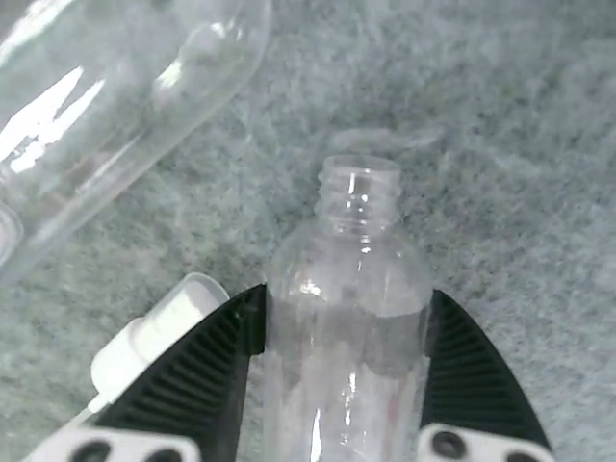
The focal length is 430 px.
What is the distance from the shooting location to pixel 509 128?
11.4 centimetres

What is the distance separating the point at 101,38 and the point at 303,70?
50 millimetres

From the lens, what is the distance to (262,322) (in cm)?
12.0

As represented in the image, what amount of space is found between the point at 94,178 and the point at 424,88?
0.093m

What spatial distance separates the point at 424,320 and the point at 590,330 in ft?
0.208

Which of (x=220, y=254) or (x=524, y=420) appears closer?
(x=524, y=420)

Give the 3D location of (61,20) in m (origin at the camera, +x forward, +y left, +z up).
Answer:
(0.106, 0.062, 0.052)

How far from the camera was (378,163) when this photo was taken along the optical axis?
113 mm

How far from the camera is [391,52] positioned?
107 millimetres

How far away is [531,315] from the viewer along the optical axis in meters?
0.137

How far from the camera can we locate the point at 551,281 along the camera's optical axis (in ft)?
0.434

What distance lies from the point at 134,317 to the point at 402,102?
10.6cm

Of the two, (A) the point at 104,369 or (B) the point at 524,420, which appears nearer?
(B) the point at 524,420

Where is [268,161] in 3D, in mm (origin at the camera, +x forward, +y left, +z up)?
(119, 13, 19)

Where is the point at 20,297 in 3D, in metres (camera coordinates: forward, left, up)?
(0.139, 0.095, -0.021)

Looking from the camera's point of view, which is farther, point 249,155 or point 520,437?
point 249,155

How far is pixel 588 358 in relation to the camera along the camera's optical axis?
0.144 m

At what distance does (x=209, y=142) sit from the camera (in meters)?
0.117

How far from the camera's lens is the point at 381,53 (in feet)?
0.351

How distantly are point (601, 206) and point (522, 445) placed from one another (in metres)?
0.077
